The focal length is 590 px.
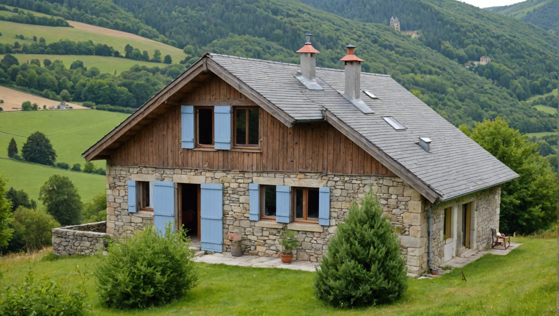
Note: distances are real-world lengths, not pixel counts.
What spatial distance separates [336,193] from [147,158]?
6028 millimetres

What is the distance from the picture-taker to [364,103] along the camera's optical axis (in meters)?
17.7

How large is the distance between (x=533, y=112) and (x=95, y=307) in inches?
2651

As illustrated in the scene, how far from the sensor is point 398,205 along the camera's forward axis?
14.2 meters

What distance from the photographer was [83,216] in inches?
1838

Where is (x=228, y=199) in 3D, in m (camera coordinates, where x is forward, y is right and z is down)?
(16.50, -1.43, 1.16)

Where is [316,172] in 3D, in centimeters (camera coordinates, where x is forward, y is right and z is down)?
(1521, 97, 37)

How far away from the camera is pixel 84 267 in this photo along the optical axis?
16.2 metres

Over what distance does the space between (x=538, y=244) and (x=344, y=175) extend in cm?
852

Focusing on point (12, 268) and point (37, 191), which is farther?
point (37, 191)

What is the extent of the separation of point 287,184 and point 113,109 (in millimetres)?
53323

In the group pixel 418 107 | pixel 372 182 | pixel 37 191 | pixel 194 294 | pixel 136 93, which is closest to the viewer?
pixel 194 294

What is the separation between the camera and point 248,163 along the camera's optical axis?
1611cm

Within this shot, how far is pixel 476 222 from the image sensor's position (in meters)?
17.6

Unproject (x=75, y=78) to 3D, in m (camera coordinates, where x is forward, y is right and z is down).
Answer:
(68.00, -23.74, -9.28)

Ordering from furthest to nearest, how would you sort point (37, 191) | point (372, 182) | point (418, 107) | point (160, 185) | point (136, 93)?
point (136, 93)
point (37, 191)
point (418, 107)
point (160, 185)
point (372, 182)

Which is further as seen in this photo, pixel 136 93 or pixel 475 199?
pixel 136 93

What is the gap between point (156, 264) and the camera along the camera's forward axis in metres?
11.3

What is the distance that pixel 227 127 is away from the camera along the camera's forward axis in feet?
52.9

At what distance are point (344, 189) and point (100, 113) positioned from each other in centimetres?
5307

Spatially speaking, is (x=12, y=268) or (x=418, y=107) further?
(x=418, y=107)

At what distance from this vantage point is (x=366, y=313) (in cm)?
1030

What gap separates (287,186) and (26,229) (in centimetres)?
3044
